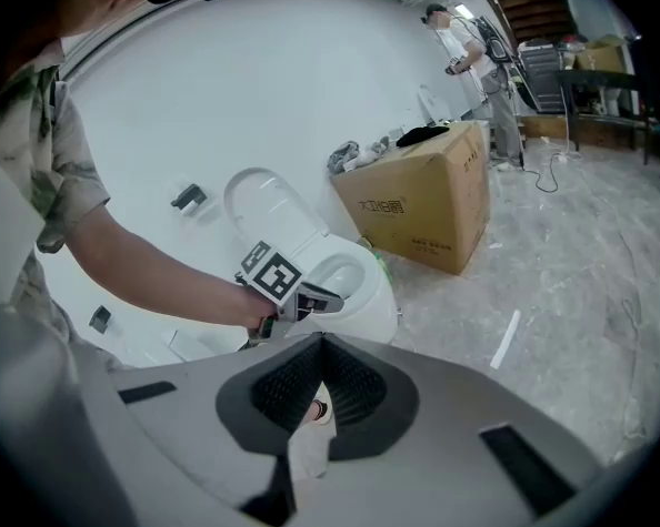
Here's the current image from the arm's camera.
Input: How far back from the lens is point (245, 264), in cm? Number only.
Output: 24.8
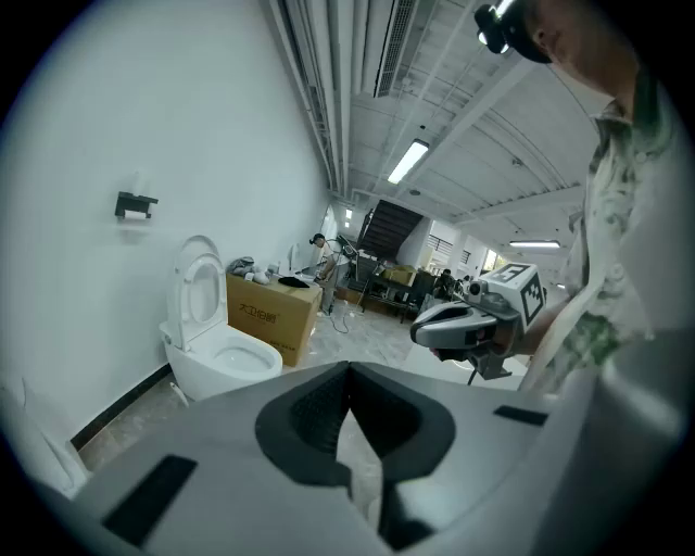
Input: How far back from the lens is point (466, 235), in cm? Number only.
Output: 402.0
